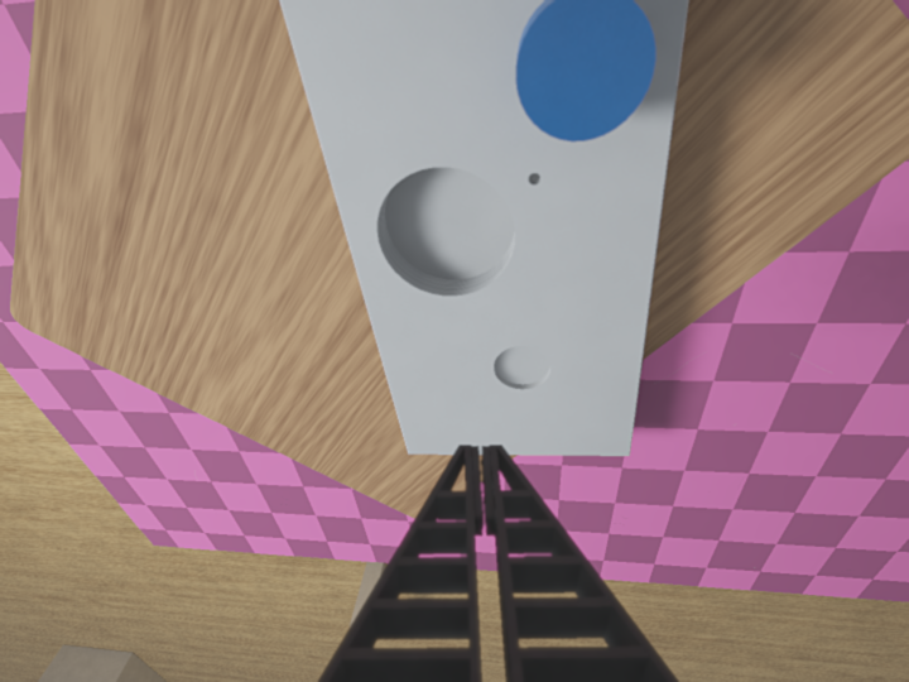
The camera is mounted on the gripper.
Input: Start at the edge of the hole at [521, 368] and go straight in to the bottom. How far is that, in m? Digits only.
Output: 0.004
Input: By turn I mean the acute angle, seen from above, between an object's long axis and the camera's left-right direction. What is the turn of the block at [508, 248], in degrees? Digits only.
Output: 82
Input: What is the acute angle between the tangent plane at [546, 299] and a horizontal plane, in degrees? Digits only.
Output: 0
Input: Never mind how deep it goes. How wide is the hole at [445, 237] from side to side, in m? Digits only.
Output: 0.053
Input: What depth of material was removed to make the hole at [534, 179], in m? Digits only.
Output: 0.003
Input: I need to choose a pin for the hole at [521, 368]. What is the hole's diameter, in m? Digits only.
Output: 0.026
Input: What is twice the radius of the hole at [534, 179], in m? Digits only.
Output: 0.004
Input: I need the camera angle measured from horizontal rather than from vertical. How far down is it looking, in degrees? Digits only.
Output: 52
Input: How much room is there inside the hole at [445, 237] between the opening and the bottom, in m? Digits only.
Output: 0.014
